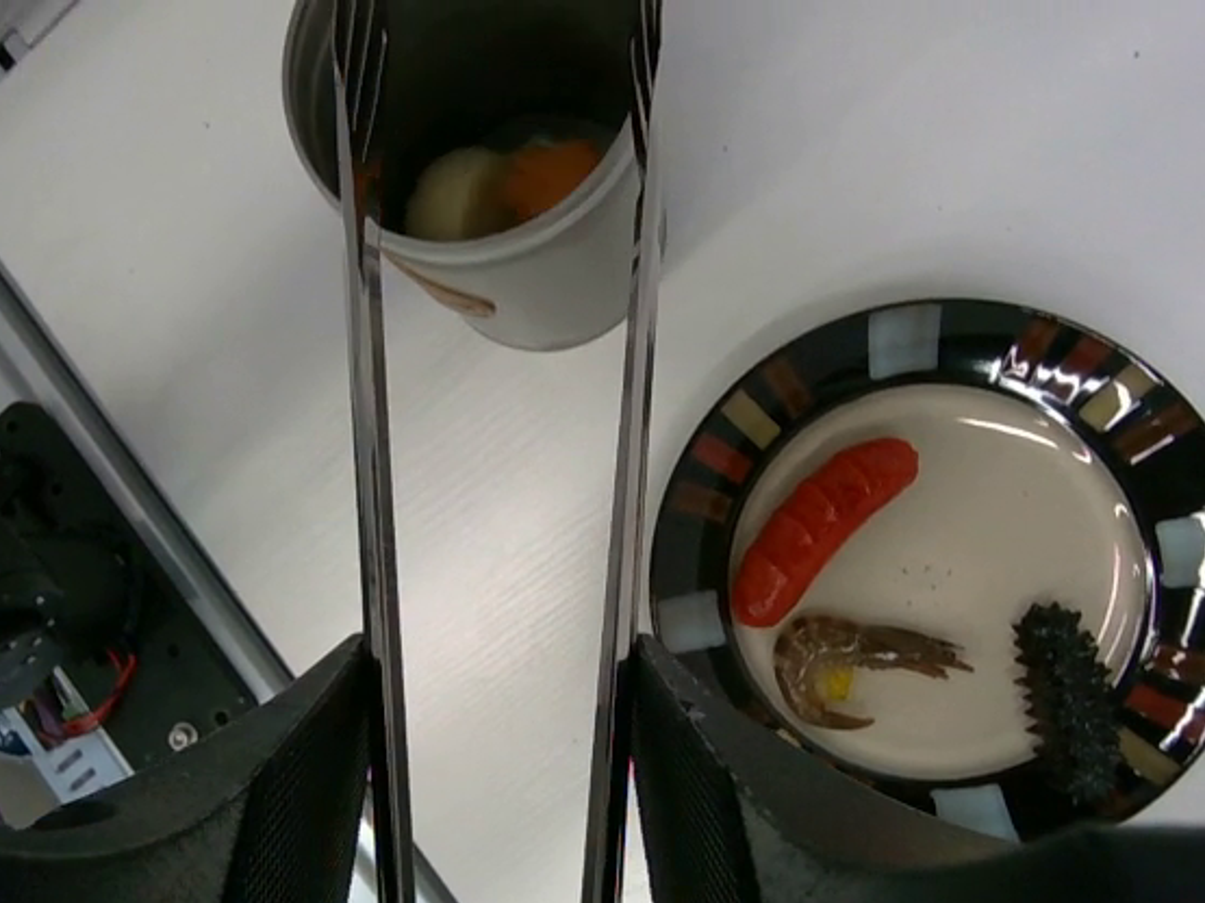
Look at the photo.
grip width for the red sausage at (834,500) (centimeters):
2.7
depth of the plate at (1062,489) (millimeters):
334
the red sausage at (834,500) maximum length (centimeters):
9.3
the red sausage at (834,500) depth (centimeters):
33.0
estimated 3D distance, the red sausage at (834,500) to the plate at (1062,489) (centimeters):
9.3
